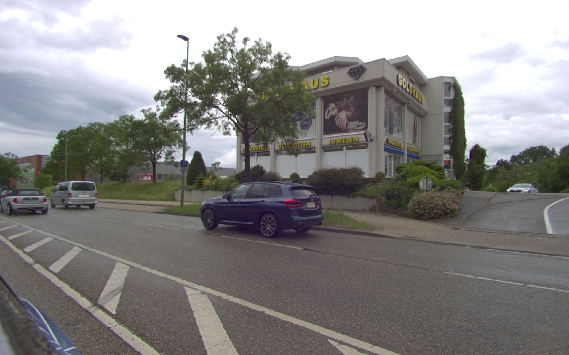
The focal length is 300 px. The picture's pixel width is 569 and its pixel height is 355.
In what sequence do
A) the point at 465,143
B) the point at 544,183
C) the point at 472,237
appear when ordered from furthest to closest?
the point at 544,183 → the point at 465,143 → the point at 472,237

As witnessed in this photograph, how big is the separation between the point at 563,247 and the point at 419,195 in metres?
5.85

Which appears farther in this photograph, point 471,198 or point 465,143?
point 465,143

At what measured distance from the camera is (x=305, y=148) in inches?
1052

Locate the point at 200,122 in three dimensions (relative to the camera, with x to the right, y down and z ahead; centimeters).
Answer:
(-366, -241, 1356)

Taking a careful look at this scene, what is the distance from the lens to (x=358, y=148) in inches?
1115

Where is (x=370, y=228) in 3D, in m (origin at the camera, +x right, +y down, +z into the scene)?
(3.06, 1.71, 10.06)

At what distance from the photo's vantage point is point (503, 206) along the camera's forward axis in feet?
43.5

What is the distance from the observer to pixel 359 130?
23697 millimetres

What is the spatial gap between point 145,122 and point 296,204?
37.2 m

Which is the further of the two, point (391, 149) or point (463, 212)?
point (391, 149)

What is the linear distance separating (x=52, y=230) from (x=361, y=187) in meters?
15.6

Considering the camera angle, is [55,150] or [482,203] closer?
[482,203]

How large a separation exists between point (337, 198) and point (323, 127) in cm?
1910

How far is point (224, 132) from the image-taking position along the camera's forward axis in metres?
18.3

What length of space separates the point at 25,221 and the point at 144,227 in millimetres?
6384

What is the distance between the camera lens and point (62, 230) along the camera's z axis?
1022 cm

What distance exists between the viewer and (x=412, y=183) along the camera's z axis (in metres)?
14.9

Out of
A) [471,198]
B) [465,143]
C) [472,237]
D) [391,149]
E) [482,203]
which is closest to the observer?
[472,237]

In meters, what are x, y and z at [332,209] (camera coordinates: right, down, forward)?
(1.35, 0.83, 7.68)

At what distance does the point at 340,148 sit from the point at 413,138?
28.0 ft

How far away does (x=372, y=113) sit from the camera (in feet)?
74.6

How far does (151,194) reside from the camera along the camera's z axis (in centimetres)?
3460
